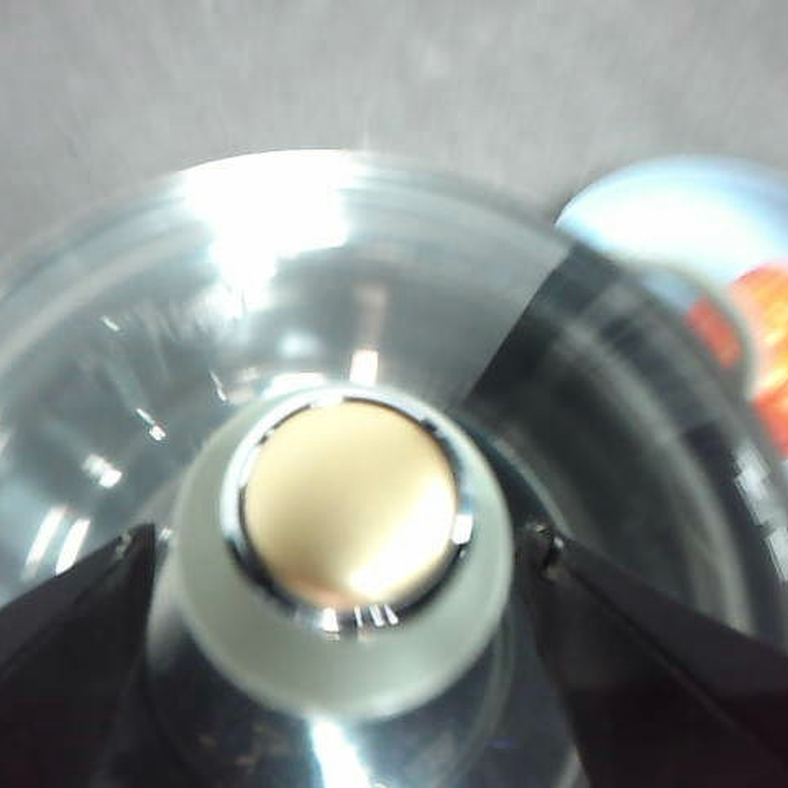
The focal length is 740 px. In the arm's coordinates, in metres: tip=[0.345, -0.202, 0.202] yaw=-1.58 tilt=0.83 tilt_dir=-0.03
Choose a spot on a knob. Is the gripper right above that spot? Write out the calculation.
Knob: at (352, 526)
Where the gripper would land: (338, 545)
Offset right in the picture: about 0.002 m
Offset up in the picture: about 0.003 m
Picture right, in the arm's axes = (cos(yaw), sin(yaw)) = (cos(-1.58), sin(-1.58)) = (-0.009, -1.000)
Picture up, in the arm's axes = (-sin(yaw), cos(yaw)) = (1.000, -0.009)
Move = offset right * picture right + offset up * picture up = 0.002 * (-0.009, -1.000) + 0.003 * (1.000, -0.009) = (0.003, -0.002) m
Target = tip + move = (0.345, -0.202) + (0.003, -0.002) = (0.348, -0.204) m
Length of the move = sqrt(0.003^2 + (-0.002)^2) = 0.004 m
Lined up (within 0.02 m)? 0.004 < 0.02, so yes
